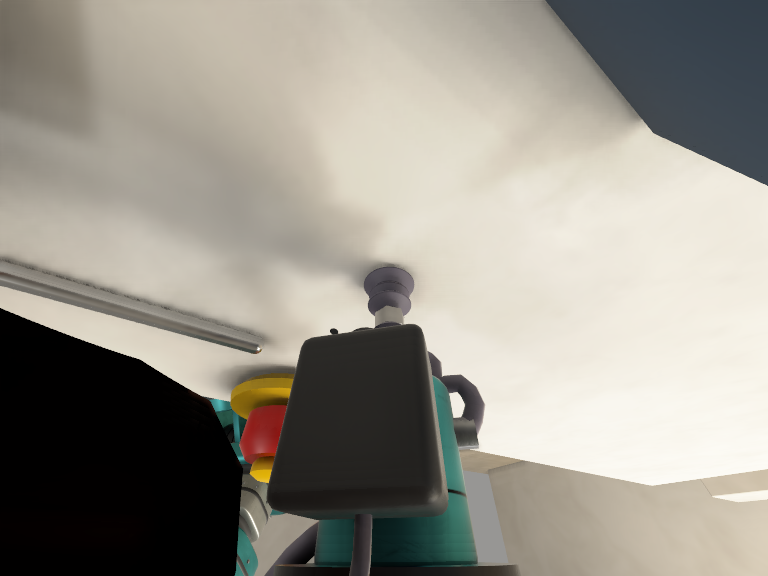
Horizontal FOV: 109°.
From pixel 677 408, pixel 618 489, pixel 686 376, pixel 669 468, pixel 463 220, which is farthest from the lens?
pixel 618 489

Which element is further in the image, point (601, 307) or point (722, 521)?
point (722, 521)

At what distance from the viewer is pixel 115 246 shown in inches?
4.73

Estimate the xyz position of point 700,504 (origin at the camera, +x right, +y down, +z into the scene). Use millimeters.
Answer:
(2570, 1758, 2227)

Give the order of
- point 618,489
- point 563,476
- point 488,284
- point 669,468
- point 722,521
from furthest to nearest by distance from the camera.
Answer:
point 563,476 > point 618,489 > point 722,521 > point 669,468 > point 488,284

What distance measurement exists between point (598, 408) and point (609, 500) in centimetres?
373.4

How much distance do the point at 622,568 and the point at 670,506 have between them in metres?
0.722

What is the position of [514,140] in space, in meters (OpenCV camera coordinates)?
(0.043, -0.048, 0.090)

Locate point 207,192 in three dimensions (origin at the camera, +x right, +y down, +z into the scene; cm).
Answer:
(-6.6, -3.6, 10.3)

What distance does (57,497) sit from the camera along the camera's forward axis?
47mm

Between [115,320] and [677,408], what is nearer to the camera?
[115,320]

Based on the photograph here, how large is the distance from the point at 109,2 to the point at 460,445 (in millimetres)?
147

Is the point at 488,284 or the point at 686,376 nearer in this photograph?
the point at 488,284

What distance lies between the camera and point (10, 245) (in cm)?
11.9

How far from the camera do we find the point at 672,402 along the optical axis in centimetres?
24.4

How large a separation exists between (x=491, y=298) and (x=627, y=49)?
0.105 metres

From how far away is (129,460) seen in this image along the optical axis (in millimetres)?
30

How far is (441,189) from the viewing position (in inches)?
4.02

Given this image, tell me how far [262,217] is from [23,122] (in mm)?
72

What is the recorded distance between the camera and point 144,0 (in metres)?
0.067

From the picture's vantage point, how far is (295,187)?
0.101m

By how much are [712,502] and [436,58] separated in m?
3.784

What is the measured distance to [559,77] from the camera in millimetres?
78
